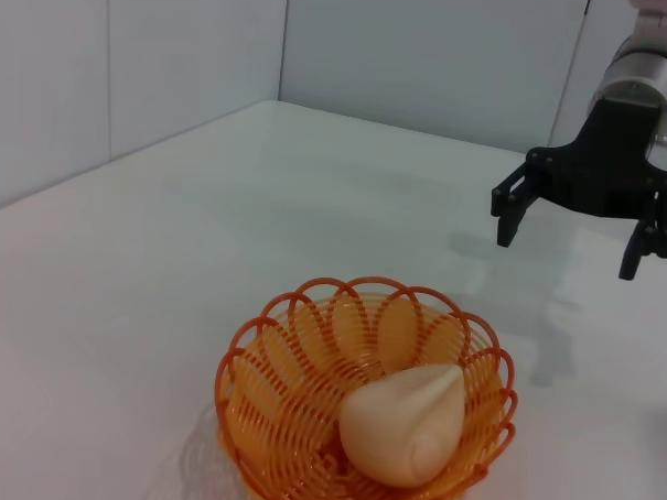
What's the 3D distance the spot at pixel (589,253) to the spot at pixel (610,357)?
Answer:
0.179 meters
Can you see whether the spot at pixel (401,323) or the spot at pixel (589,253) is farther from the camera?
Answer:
the spot at pixel (589,253)
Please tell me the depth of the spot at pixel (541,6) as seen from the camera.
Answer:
0.823 meters
